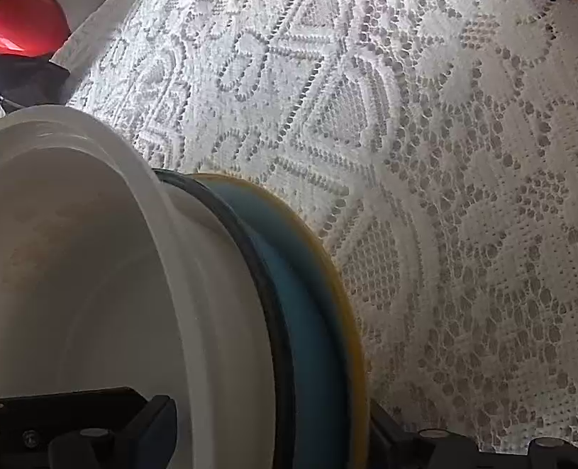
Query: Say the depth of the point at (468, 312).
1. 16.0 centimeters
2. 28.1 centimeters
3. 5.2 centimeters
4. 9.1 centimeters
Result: 1
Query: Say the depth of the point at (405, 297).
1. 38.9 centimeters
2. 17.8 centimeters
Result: 2
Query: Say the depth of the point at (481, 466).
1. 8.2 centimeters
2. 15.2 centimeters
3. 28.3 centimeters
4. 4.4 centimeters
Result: 1
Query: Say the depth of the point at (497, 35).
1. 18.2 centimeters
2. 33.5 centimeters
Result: 1
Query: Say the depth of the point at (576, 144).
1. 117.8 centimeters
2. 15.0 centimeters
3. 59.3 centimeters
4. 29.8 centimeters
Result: 2
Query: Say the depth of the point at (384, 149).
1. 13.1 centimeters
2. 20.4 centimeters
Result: 2
